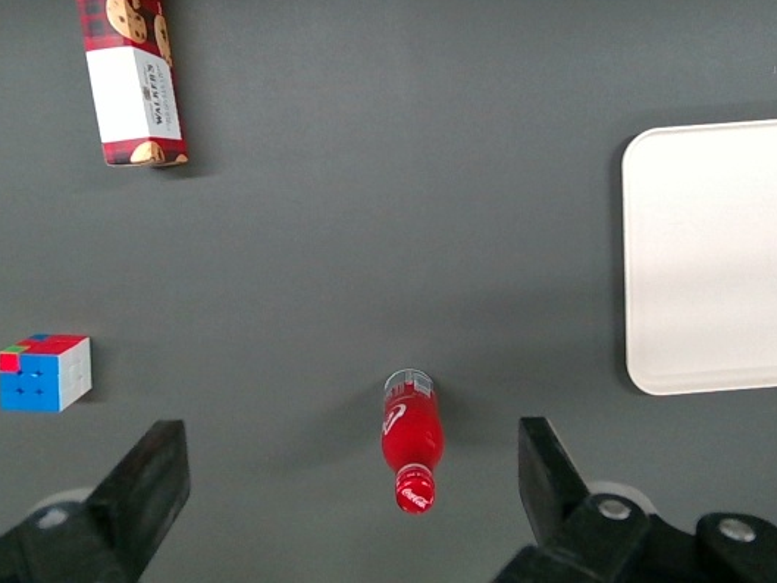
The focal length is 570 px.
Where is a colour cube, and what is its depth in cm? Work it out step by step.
Location: (44, 373)
Edges: (44, 335), (44, 410)
Apparent size = 410 - 335 = 75 px
Physical size ≈ 7.1 cm
Depth = focal length * physical size / apparent size = 570 * 7.1 / 75 = 54.0 cm
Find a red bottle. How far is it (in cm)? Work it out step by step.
Location: (413, 442)
Edges: (382, 441), (442, 441)
Apparent size = 442 - 382 = 60 px
Physical size ≈ 4.9 cm
Depth = focal length * physical size / apparent size = 570 * 4.9 / 60 = 46.5 cm
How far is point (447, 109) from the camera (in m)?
0.543
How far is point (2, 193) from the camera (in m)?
0.550
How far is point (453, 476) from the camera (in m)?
0.590
